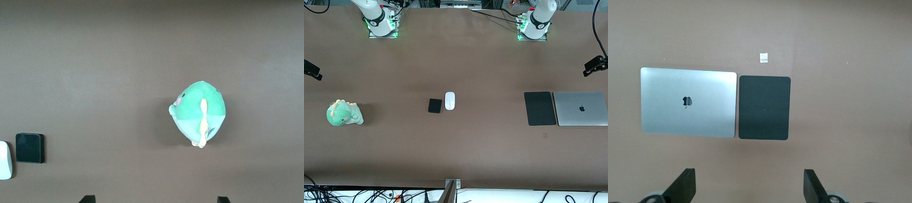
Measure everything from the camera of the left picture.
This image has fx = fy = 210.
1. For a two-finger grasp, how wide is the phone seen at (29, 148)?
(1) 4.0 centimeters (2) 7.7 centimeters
(2)
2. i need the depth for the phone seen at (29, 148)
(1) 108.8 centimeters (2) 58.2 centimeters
(2)
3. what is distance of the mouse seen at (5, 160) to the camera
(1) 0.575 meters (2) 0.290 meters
(1)
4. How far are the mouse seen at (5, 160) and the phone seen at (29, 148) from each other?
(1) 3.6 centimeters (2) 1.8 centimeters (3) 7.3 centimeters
(3)
